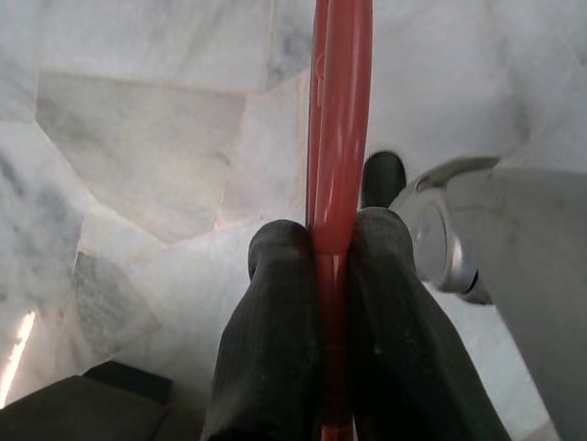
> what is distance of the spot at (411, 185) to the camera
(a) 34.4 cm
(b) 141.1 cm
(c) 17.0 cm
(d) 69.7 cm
(a)
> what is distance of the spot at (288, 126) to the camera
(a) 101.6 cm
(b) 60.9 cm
(b)
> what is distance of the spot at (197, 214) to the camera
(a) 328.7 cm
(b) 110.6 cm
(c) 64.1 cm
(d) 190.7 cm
(c)
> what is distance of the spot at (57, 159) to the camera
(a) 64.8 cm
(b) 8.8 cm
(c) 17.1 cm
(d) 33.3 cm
(a)
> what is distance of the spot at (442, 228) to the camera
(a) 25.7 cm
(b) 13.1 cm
(a)
